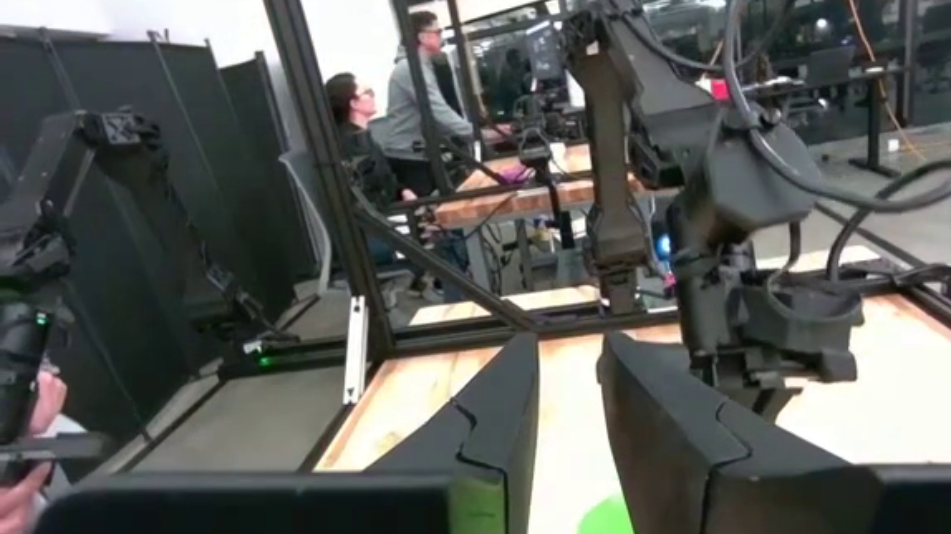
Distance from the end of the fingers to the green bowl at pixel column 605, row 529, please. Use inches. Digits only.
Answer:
15.2
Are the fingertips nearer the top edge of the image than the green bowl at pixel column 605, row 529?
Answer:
yes
